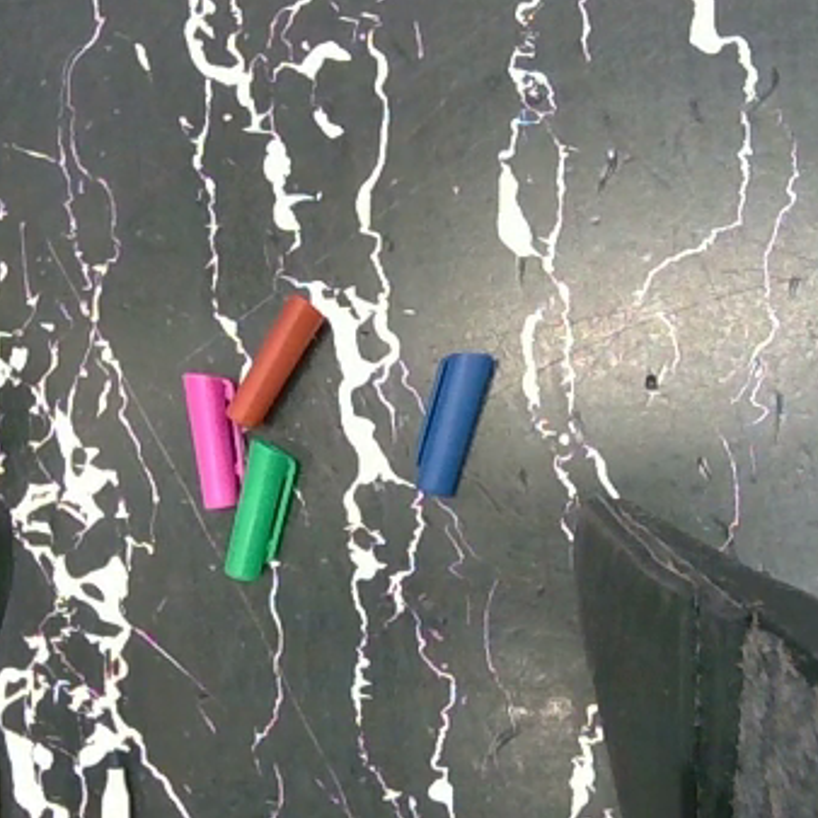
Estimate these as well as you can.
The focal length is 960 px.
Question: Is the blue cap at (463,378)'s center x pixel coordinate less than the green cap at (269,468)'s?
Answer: no

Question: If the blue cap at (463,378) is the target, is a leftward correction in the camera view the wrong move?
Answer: yes

